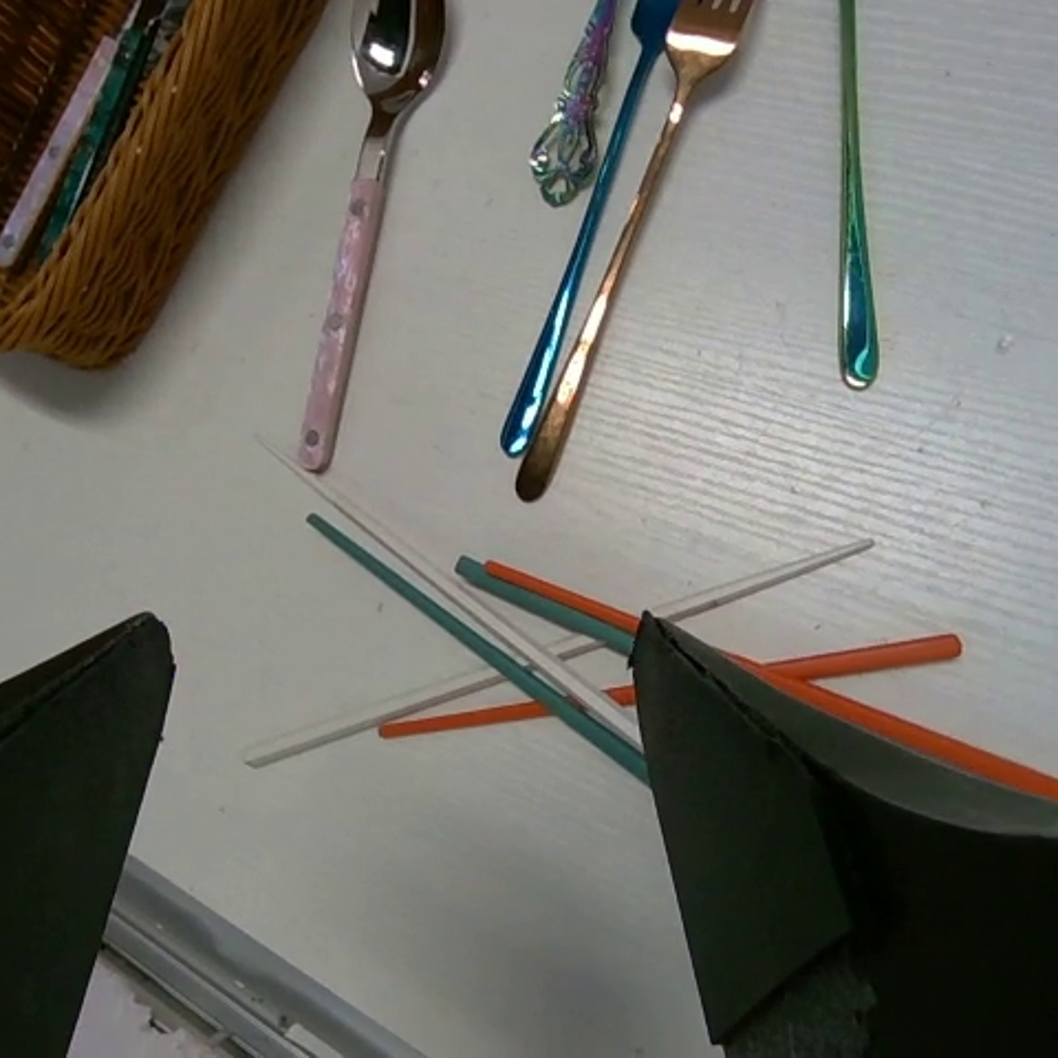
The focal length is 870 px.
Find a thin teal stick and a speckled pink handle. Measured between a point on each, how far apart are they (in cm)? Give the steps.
Thin teal stick: at (428, 607), depth ≈ 31.2 cm
Speckled pink handle: at (364, 197), depth ≈ 33.7 cm
Difference in the image plane ≈ 16.1 cm
Depth difference = 33.7 − 31.2 = 2.5 cm
Distance = √(difference in the image plane² + depth difference²) = √(16.1² + 2.5²) = 16.3 cm
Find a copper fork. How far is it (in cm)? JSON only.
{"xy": [704, 34], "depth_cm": 29.2}
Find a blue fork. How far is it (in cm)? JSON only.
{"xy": [649, 34], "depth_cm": 30.8}
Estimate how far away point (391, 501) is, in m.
0.325
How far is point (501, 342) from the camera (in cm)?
31.7
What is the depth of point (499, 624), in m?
0.302
